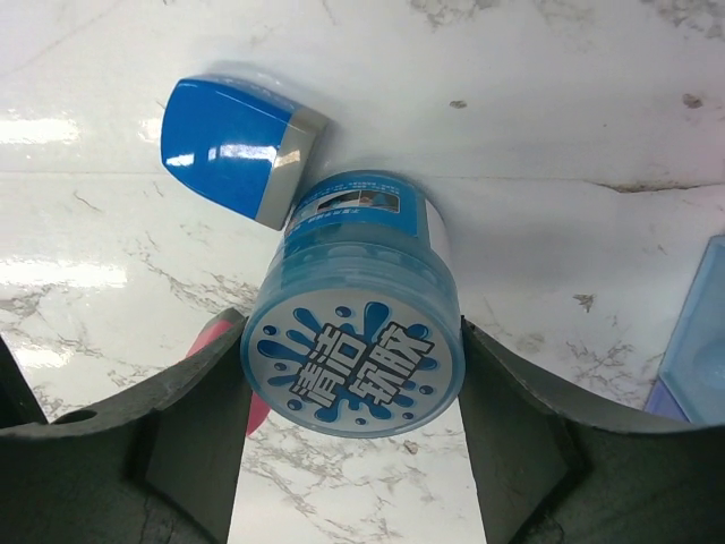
1. Find the distance between the surface at column 284, row 302 and the surface at column 476, row 229.
Roughly 0.099m.
2. Tell me the distance between the camera and the surface at column 173, row 424.
It's 0.081m away.
3. Could you estimate how far the surface at column 105, row 65 is from the camera?
I'd say 0.164m.
4. Need depth of the surface at column 664, row 371 from the camera.
Its depth is about 0.206m.
5. How far from the camera would you say the surface at column 476, row 229 is?
Estimated at 0.183m.
6. How far into the scene is the surface at column 415, row 379, counting from the camera?
The camera is 0.125m from the surface at column 415, row 379.
